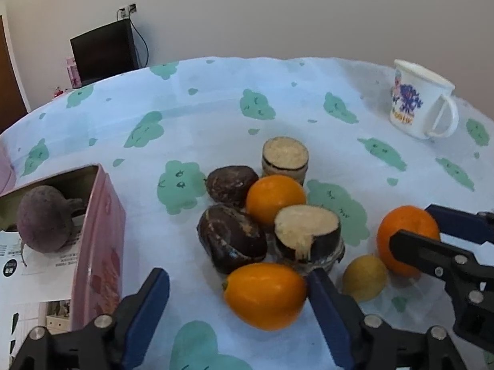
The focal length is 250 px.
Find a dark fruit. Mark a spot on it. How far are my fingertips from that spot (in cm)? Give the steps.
Where the fingertips would meet: pixel (236, 273), depth ≈ 13.1 cm
Dark fruit: pixel (230, 238), depth ≈ 13.0 cm
Ahead = object depth - fingertip depth = 13.0 - 13.1 = -0.1 cm
Right of the fingertips ≈ -0.3 cm
Down from the fingertips ≈ -1.9 cm
Distance = √(ahead² + right² + down²) = √((-0.1)² + (-0.3)² + (-1.9)²) = 1.9 cm
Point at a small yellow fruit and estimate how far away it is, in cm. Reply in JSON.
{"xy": [366, 274], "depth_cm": 11.7}
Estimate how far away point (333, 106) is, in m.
0.32
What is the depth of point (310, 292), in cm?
10.1
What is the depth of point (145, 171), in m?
0.22
